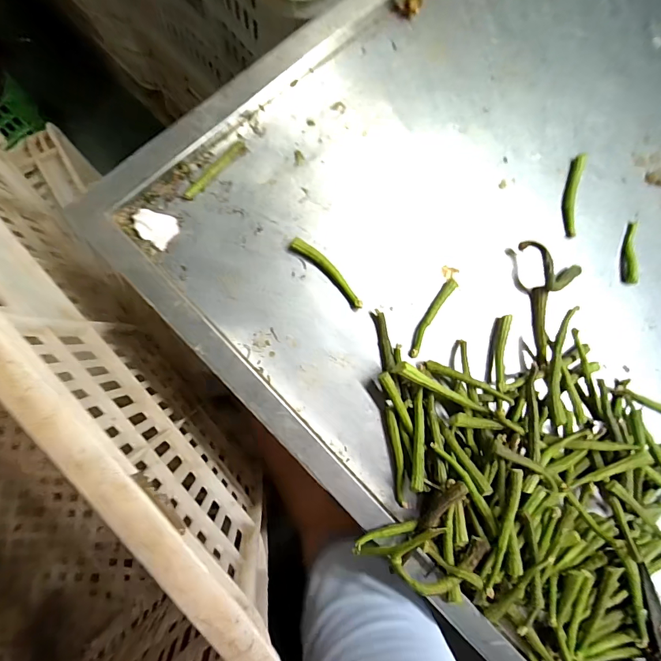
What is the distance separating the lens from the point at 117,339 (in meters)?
0.33

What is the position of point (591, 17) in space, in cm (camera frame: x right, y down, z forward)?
(23.2, -27.8, 35.3)

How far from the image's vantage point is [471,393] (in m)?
0.29

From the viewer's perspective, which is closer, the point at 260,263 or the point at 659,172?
the point at 260,263

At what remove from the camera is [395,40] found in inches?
12.54

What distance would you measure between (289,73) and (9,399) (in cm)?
27.8

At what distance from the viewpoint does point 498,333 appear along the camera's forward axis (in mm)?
312

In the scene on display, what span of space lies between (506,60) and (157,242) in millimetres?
317

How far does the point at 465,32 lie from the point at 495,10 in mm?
36

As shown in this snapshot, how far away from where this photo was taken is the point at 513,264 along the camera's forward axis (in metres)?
0.33

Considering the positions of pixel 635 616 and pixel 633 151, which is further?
pixel 633 151

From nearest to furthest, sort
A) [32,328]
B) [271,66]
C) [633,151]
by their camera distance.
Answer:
[32,328]
[271,66]
[633,151]

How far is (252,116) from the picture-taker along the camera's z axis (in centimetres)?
29.5

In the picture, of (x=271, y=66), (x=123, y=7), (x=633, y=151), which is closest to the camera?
(x=271, y=66)

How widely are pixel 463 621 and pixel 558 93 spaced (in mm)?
419

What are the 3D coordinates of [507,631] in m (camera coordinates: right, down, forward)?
(0.127, 0.215, 0.291)

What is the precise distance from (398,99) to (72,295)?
302 millimetres

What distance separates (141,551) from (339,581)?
187 mm

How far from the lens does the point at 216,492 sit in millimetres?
294

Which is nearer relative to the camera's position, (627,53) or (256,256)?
(256,256)

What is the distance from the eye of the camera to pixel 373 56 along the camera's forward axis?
0.32 metres

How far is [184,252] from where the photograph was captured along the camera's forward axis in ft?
0.91

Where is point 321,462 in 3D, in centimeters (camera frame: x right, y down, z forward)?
(-0.6, 8.8, 27.1)
